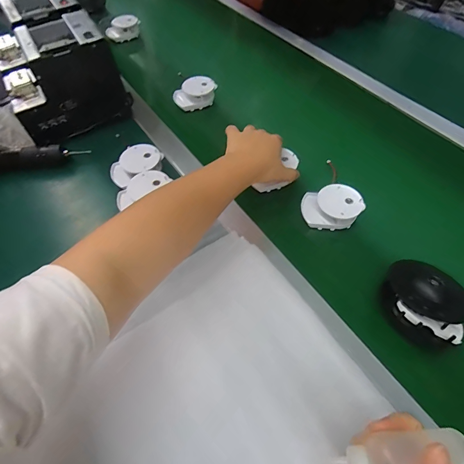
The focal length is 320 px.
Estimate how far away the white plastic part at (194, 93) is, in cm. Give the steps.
Edge pixels: (172, 95), (214, 94)
Actual span ~ 8.6 cm
Apparent span = sqrt((214 - 172)**2 + (95 - 94)**2) = 42 px
Distance = focal length * actual span / apparent span = 320 * 8.6 / 42 = 65.5 cm
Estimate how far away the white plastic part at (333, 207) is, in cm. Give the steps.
Edge pixels: (300, 207), (365, 207)
Actual span ~ 9.7 cm
Apparent span = 365 - 300 = 65 px
Distance = focal length * actual span / apparent span = 320 * 9.7 / 65 = 47.8 cm
